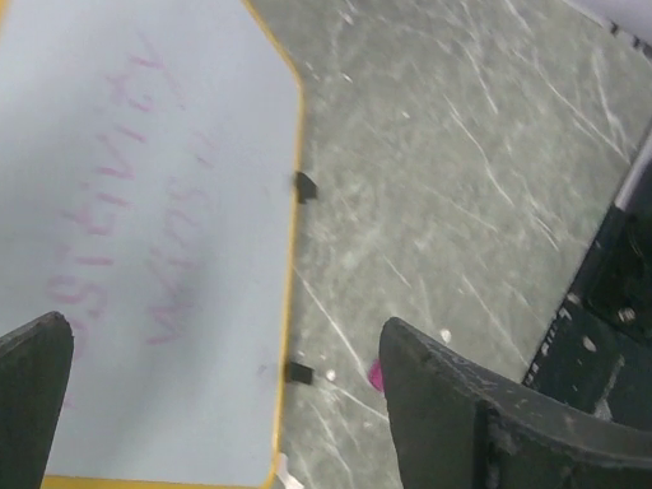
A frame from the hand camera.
[INFO] camera-to-board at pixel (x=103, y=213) distance: 26 centimetres
[INFO] hand lateral shift for the board: 6 centimetres left
